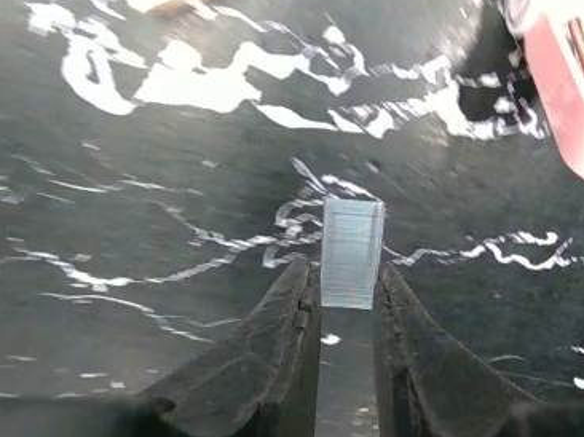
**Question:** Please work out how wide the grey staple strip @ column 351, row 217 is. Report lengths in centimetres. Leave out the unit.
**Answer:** 1.4

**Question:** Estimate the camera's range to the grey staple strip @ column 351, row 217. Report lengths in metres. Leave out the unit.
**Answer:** 0.161

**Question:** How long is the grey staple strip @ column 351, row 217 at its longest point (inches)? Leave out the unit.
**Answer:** 1.0

